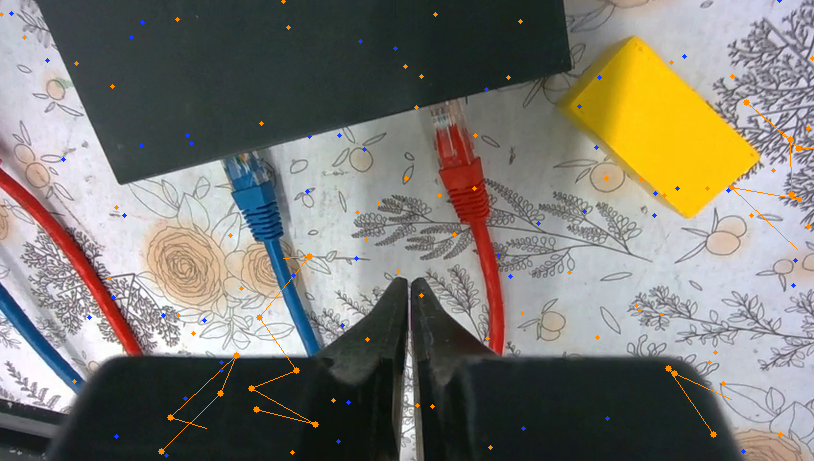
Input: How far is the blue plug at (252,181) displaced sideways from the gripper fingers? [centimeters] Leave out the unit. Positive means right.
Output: -5.7
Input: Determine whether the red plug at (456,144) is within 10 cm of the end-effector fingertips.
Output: Yes.
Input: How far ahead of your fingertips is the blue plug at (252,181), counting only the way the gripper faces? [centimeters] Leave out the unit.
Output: 3.0
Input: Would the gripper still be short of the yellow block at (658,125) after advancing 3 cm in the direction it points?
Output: No.
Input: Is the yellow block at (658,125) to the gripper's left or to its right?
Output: right
